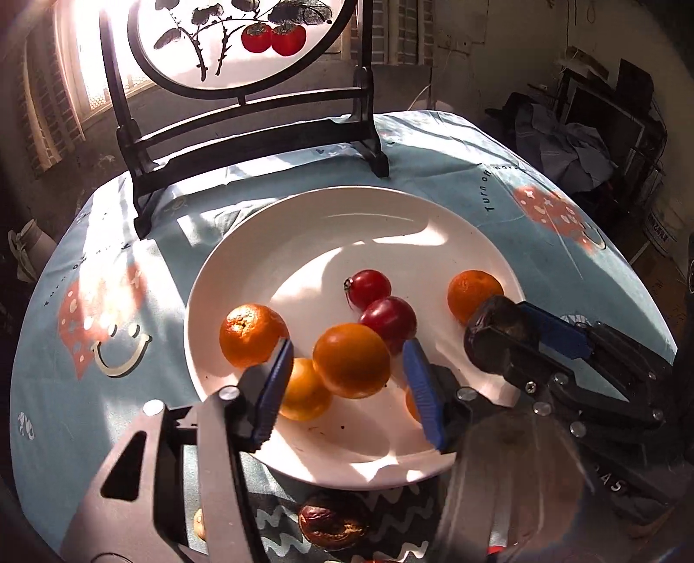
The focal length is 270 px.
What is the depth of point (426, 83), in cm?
81.5
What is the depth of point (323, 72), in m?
0.73
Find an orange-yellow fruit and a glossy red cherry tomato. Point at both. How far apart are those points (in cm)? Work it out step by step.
Orange-yellow fruit: at (350, 356), depth ≈ 10.6 cm
Glossy red cherry tomato: at (367, 286), depth ≈ 18.6 cm
Gap across the image ≈ 2.8 cm
Depth gap = 18.6 − 10.6 = 8.0 cm
Distance = √(gap across the image² + depth gap²) = √(2.8² + 8.0²) = 8.5 cm
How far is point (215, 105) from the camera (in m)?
0.69
